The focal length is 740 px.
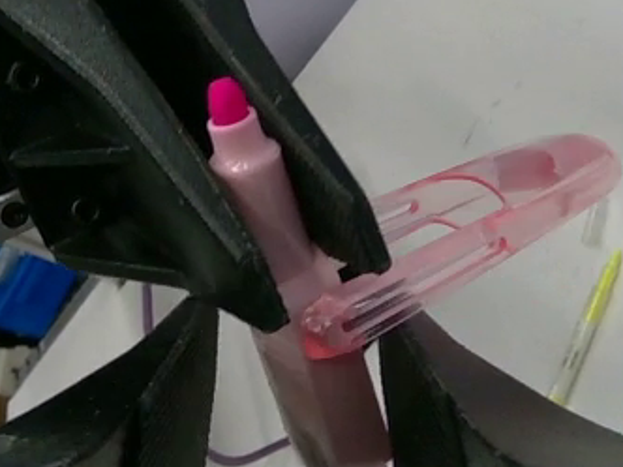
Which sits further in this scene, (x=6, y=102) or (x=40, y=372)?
(x=40, y=372)

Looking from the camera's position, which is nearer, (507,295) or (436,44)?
(507,295)

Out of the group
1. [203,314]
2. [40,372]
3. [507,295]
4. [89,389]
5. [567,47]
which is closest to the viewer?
[89,389]

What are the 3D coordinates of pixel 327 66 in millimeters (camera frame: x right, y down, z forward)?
(16, -171, 749)

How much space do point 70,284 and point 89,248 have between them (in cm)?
103.9

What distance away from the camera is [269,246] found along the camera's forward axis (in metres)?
0.110

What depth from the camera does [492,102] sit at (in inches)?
21.86

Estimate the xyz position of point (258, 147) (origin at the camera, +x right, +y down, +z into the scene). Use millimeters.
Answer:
(-8, -12, 106)

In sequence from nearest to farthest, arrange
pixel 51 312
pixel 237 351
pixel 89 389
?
pixel 89 389 → pixel 237 351 → pixel 51 312

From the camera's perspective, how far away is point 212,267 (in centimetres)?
10.6

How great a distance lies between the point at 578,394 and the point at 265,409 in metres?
0.281

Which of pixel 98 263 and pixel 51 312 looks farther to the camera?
pixel 51 312

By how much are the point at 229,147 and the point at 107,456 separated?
0.160 feet

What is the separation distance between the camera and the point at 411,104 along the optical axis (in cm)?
62.7

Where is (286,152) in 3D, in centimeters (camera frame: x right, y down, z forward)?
(-0.4, -1.2, 10.7)

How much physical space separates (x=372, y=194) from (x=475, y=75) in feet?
0.421

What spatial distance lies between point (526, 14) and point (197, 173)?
520mm

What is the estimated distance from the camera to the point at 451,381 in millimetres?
97

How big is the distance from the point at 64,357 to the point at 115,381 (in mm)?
908

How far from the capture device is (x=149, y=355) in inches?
4.19

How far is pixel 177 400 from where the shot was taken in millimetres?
100

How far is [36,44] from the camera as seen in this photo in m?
0.112

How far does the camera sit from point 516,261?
48.8 centimetres
